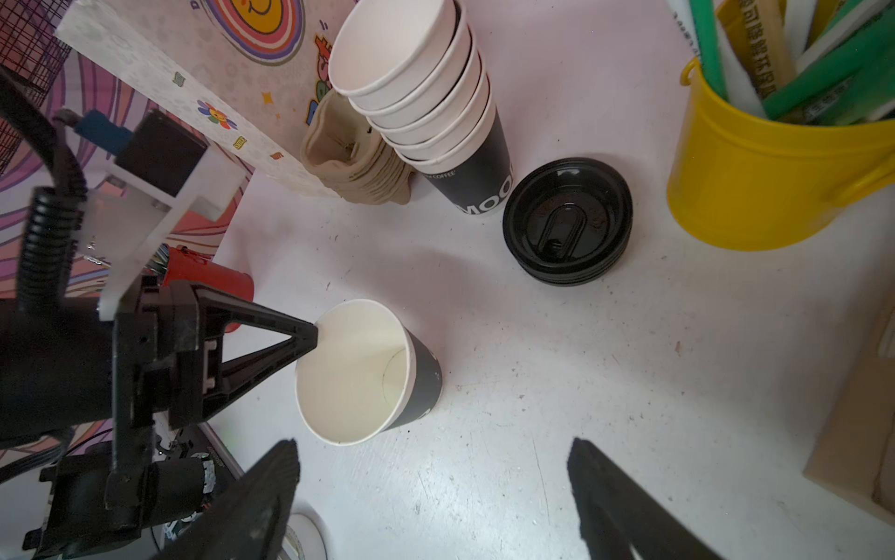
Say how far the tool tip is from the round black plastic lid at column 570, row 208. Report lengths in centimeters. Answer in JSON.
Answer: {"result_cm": 22.3}
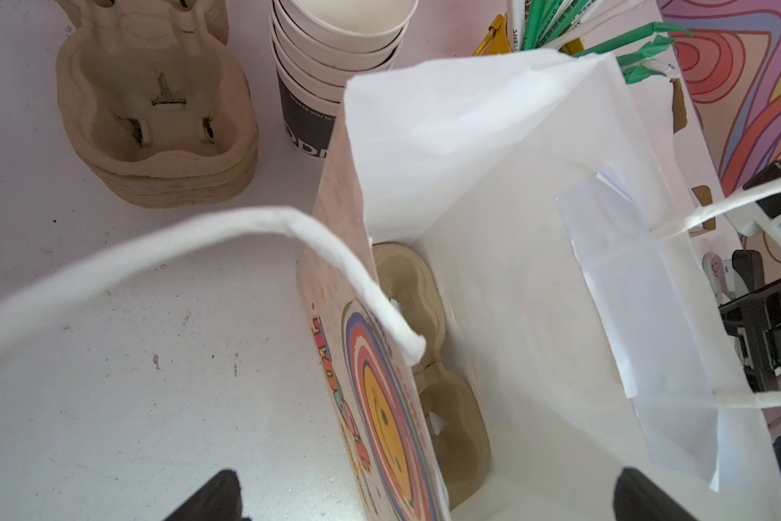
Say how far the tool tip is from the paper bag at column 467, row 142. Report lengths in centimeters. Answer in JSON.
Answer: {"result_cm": 14.3}
